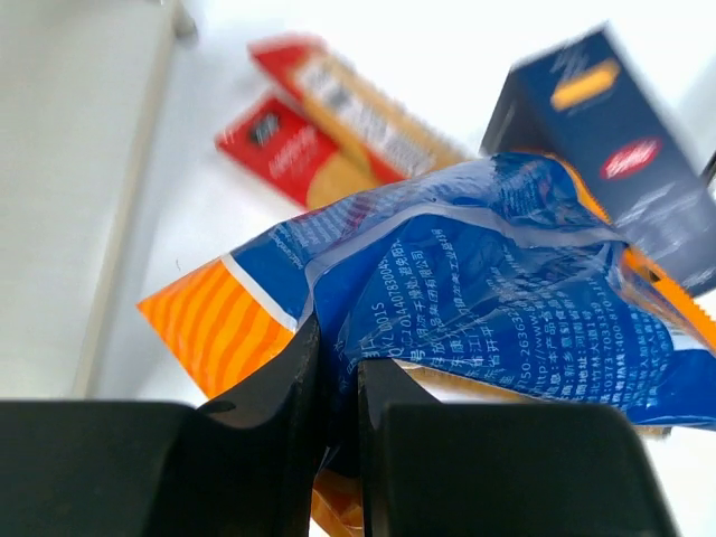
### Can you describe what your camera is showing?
My dark gripper is pinching a crinkled blue and orange package with white printed text, with red and yellow packets and a dark blue box lying on a white surface behind it.

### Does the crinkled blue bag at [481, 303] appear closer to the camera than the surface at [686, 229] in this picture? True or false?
true

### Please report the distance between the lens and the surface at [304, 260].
The distance between the lens and the surface at [304, 260] is 0.154 meters.

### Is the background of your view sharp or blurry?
Somewhat blurry

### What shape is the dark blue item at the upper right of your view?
It is a rectangular box.

